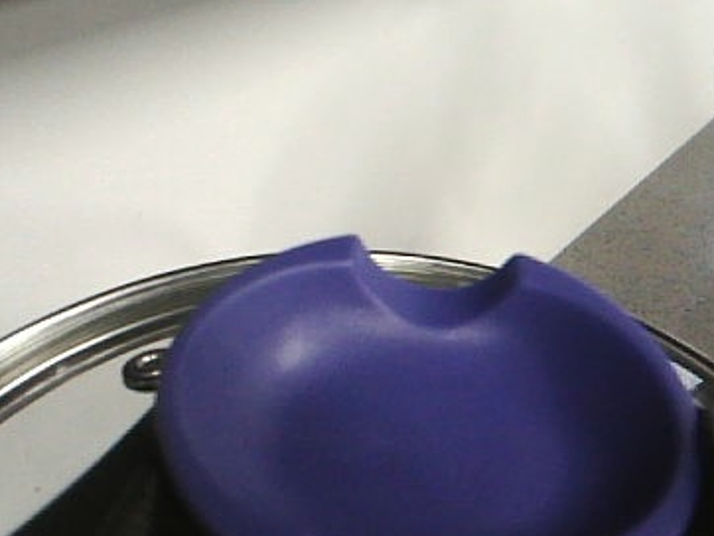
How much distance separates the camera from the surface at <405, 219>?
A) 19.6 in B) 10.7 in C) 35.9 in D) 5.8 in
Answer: A) 19.6 in
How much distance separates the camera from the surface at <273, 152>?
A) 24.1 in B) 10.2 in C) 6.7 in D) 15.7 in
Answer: D) 15.7 in
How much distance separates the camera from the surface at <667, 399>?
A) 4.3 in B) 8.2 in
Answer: A) 4.3 in
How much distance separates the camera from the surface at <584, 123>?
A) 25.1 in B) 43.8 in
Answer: A) 25.1 in
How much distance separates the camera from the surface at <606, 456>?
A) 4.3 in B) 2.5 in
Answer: A) 4.3 in
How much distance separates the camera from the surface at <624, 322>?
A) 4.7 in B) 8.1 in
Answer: A) 4.7 in
